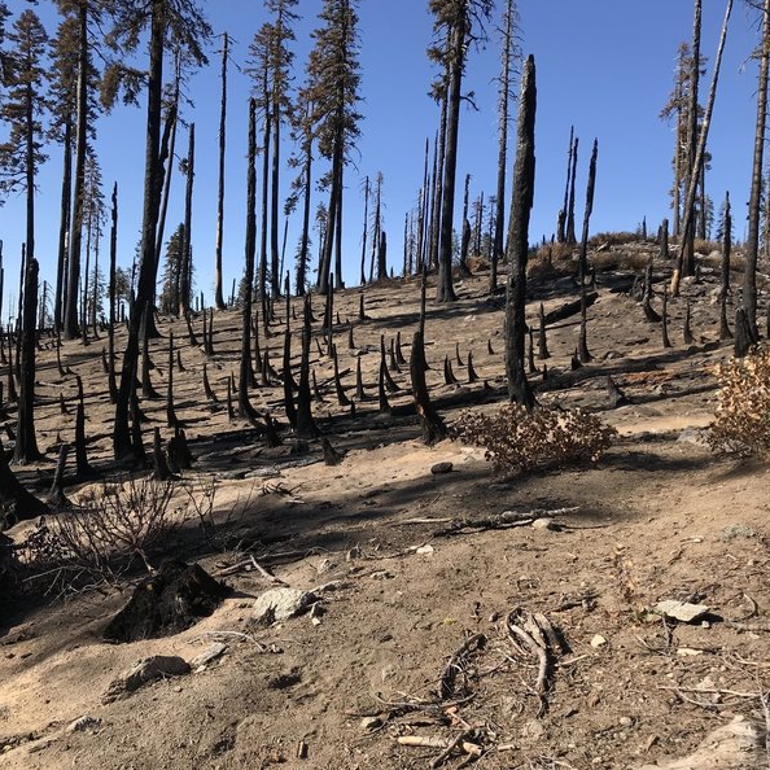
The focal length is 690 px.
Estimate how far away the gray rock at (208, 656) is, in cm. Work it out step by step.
Edges: (191, 670), (225, 643)
Actual size ≈ 28.0 cm
Apparent size = √((225 − 191)² + (670 − 643)²) = 43 px
Depth = focal length × actual size ÷ apparent size = 690 × 28.0 ÷ 43 = 449.3 cm
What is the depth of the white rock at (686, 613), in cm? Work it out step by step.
Edges: (654, 607), (708, 614)
Actual size ≈ 30.5 cm
Apparent size = √((708 − 654)² + (614 − 607)²) = 54 px
Depth = focal length × actual size ÷ apparent size = 690 × 30.5 ÷ 54 = 389.7 cm
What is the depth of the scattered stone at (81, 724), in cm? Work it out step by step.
Edges: (67, 730), (99, 719)
Actual size ≈ 19.3 cm
Apparent size = √((99 − 67)² + (730 − 719)²) = 34 px
Depth = focal length × actual size ÷ apparent size = 690 × 19.3 ÷ 34 = 391.7 cm
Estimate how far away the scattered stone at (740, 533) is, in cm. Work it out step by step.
Edges: (720, 536), (756, 531)
Actual size ≈ 25.9 cm
Apparent size = √((756 − 720)² + (536 − 531)²) = 36 px
Depth = focal length × actual size ÷ apparent size = 690 × 25.9 ÷ 36 = 496.4 cm
